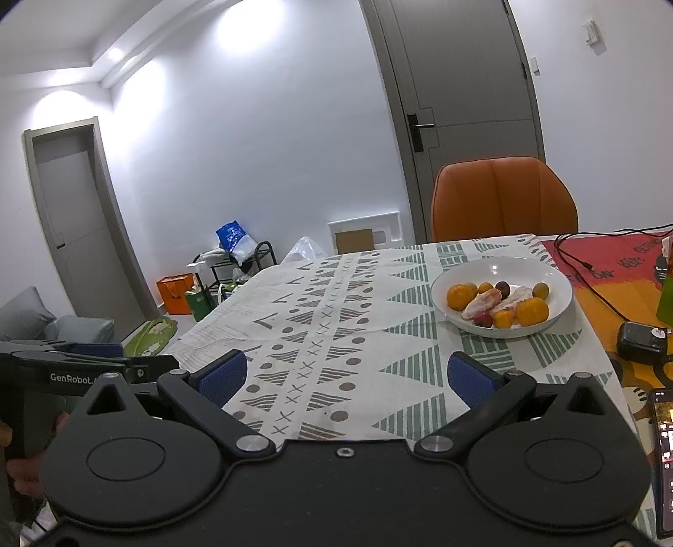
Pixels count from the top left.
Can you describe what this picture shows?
A black gripper with blue pads is held in front of a table with a patterned cloth and a white dish of fruit, in a white-walled room with grey doors and a leather-look chair.
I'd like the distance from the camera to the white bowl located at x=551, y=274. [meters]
0.40 m.
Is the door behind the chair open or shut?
The door behind the chair is shut.
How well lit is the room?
The room is brightly lit, with glowing patches of light on the upper walls.
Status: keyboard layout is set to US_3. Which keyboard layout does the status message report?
US_3
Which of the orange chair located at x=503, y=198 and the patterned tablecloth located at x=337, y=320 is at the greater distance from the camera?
The orange chair.
